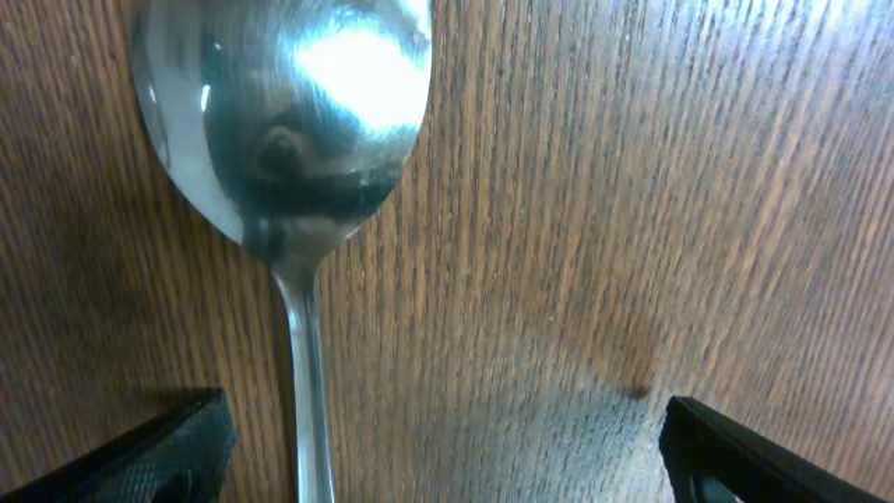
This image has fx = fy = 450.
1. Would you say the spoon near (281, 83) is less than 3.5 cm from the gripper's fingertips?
No.
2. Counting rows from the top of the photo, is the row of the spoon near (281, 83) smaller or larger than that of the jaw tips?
Smaller.
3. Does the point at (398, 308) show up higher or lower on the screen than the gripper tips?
Higher.
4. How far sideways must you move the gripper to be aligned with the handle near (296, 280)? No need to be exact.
3 cm to the left.
